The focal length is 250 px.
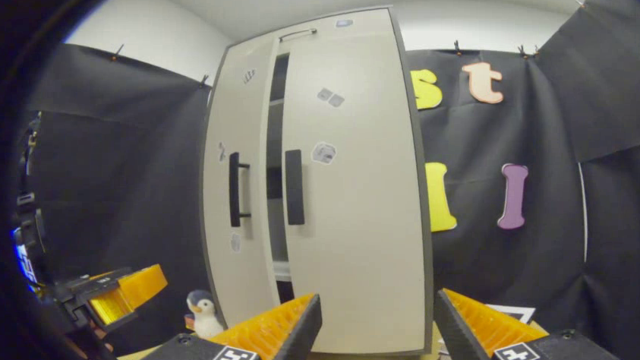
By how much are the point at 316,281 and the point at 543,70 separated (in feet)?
4.378

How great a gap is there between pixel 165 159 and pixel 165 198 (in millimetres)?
191

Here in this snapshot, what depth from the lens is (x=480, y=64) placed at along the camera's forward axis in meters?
0.839

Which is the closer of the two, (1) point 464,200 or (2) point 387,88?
(2) point 387,88

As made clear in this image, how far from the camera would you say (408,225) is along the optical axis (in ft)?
1.321

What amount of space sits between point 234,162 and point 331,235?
0.265m

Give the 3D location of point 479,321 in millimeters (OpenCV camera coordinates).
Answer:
(75, 79, 80)

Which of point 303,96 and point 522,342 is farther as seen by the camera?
point 303,96

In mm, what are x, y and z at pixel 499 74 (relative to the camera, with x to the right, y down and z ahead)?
(773, -587, 786)

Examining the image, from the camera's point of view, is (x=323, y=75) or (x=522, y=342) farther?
(x=323, y=75)

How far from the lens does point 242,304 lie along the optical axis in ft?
1.615

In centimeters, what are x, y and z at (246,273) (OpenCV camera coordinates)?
(-17.5, 23.1, 49.4)

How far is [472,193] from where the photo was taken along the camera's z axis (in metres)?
0.771

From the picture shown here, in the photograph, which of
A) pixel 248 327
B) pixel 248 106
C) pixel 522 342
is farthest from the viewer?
pixel 248 106

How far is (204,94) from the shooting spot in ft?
3.739

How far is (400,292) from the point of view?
39.3 centimetres

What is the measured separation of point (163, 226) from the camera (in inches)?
33.73

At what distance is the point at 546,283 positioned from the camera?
584mm

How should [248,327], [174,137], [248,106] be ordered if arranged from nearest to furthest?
[248,327], [248,106], [174,137]

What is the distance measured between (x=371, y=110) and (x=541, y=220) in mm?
842

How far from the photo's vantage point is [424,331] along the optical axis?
0.372 m

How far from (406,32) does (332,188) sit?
123.6 centimetres

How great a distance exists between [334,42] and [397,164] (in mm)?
383
